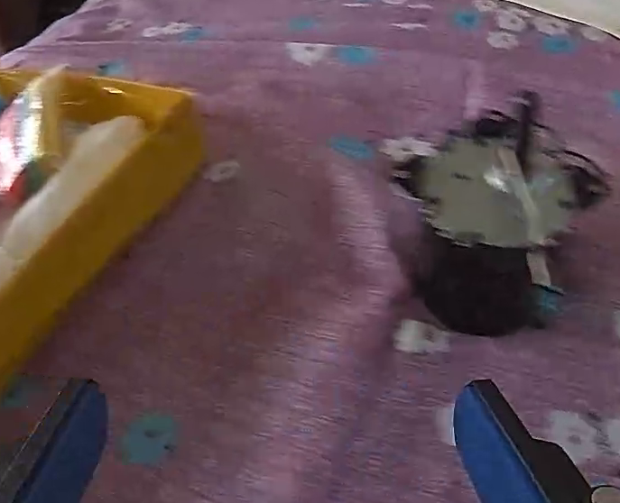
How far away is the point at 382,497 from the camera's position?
168mm

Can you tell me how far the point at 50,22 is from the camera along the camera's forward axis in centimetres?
126.9

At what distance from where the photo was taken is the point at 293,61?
34.8 centimetres

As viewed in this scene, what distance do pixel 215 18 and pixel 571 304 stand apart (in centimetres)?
37.1

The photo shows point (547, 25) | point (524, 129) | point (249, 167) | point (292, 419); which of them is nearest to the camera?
point (524, 129)

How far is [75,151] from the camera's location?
272mm

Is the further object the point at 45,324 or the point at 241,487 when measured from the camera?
the point at 45,324

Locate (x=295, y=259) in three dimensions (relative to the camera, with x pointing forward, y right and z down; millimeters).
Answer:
(243, -6, 3)

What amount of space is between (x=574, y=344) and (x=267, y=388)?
0.389 ft

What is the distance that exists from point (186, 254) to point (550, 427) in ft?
0.568

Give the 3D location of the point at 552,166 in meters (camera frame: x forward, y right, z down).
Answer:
(0.187, 0.089, -0.030)

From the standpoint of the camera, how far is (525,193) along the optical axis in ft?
0.579

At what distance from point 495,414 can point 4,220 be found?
272 millimetres

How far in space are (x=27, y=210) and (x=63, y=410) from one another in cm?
20.5

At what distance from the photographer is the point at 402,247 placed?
0.238m

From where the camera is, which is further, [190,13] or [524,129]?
[190,13]

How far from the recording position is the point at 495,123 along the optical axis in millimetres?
203

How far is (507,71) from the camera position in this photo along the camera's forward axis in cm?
32.4

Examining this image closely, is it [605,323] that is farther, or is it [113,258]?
[113,258]

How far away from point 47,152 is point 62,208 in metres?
0.035

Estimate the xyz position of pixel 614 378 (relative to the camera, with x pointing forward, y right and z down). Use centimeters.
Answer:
(18.2, 11.4, 4.8)

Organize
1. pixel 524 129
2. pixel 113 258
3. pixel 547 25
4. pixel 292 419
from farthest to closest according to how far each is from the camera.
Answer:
1. pixel 547 25
2. pixel 113 258
3. pixel 292 419
4. pixel 524 129

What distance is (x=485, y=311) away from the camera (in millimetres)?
195
